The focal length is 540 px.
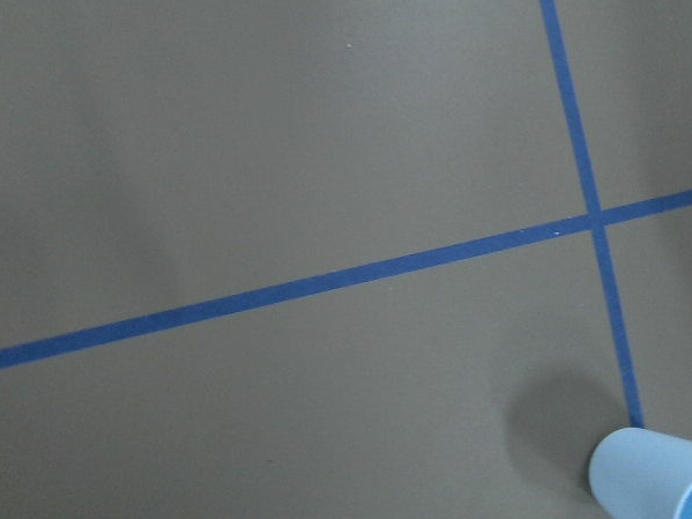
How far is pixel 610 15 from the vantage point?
341 millimetres

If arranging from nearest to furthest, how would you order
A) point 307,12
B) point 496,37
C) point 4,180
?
1. point 4,180
2. point 307,12
3. point 496,37

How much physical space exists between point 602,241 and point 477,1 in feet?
0.55

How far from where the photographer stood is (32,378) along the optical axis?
0.28 m

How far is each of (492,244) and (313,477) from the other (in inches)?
6.89

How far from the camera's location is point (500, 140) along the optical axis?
329 mm

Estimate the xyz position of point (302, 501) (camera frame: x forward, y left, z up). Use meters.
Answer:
(0.311, 0.025, -0.140)

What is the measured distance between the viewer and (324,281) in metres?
0.31

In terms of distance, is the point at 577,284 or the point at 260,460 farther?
the point at 577,284

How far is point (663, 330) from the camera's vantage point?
35.2 cm

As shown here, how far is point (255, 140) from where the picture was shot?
30.3 cm

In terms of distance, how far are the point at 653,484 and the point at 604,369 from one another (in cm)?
7.9

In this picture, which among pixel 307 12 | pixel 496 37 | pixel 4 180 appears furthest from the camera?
pixel 496 37

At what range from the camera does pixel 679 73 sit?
35.1 cm

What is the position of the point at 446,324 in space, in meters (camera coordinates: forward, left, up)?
(0.325, -0.061, -0.039)

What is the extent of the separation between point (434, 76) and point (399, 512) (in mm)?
262

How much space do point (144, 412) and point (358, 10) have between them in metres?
0.26

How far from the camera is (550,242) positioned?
33.6 cm

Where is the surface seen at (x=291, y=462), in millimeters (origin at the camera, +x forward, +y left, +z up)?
(309, 31, -117)

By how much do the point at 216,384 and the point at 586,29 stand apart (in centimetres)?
31.3

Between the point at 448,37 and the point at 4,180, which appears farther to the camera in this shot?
the point at 448,37

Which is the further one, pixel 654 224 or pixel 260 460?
pixel 654 224

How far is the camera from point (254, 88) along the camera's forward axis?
30.2 centimetres
